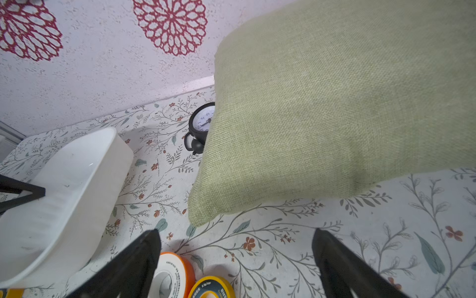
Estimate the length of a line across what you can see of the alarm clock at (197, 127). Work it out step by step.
Physical size ~ 9.9 cm
Edge pixels: (191, 150), (204, 104)
Apparent size = sqrt((204 - 191)**2 + (150 - 104)**2) = 48 px
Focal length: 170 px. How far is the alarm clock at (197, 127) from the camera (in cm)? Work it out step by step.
Depth = focal length * physical size / apparent size = 170 * 9.9 / 48 = 35.1 cm
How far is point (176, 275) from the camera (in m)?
0.205
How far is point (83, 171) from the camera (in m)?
0.348
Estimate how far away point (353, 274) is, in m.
0.068
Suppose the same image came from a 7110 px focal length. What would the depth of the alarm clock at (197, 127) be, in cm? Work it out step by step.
Depth = focal length * physical size / apparent size = 7110 * 9.9 / 48 = 1466.4 cm
